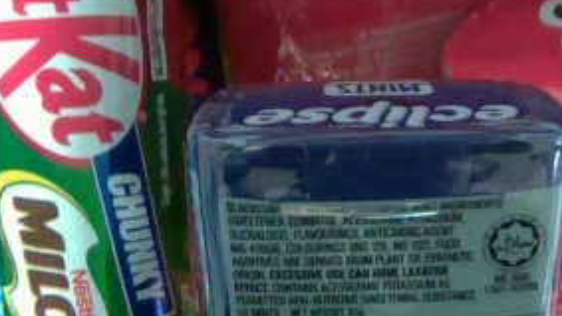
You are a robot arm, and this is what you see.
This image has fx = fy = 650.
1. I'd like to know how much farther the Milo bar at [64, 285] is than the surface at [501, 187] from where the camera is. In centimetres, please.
around 3.7 centimetres
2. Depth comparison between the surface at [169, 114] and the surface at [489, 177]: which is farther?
the surface at [169, 114]
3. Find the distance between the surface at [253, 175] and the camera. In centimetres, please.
around 6.5 centimetres
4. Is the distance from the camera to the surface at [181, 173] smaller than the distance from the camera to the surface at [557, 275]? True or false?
false
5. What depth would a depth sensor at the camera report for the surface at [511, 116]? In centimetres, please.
around 6.5 centimetres
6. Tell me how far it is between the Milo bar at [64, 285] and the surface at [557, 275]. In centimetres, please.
around 6.9 centimetres
